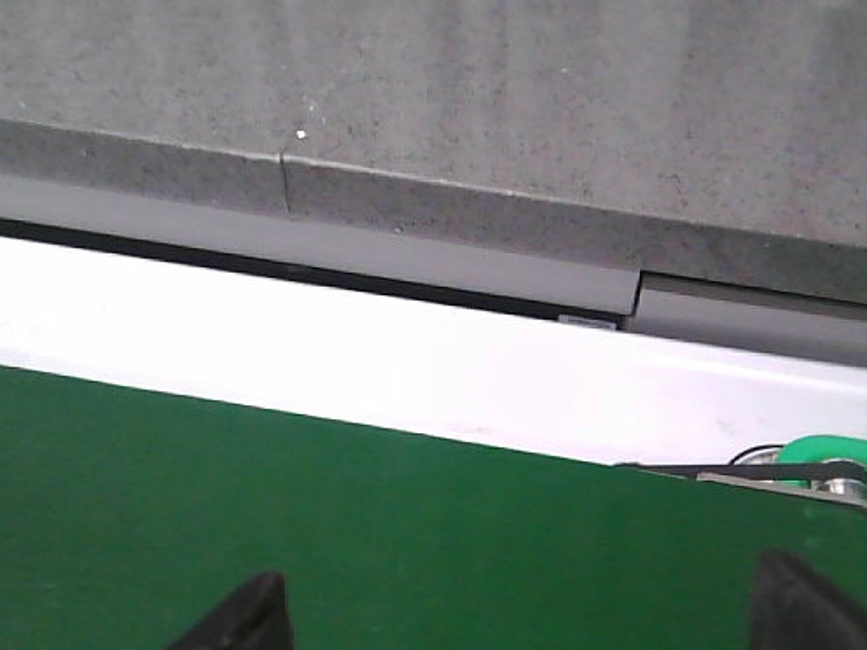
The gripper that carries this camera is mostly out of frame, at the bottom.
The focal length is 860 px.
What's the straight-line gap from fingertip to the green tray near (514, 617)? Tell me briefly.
0.226 meters, roughly.
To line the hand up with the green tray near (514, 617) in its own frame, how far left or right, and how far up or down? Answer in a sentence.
It's 0.003 meters left and 0.129 meters down in the gripper's frame.
